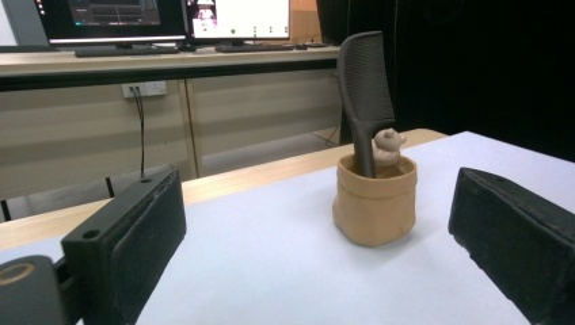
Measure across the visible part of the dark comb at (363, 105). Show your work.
Physical size ≈ 5.0 cm
Edges: (345, 108), (390, 101)
Size in the image = √((390 − 345)² + (108 − 101)²) = 46 px
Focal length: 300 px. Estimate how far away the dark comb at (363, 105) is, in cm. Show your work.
Distance = focal length × physical size / size in the image = 300 × 5.0 / 46 = 32.6 cm
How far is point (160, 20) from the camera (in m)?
1.475
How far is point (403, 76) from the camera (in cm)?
143.4
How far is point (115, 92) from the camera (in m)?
1.199
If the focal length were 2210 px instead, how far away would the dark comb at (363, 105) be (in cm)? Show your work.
Distance = focal length × physical size / size in the image = 2210 × 5.0 / 46 = 240.2 cm
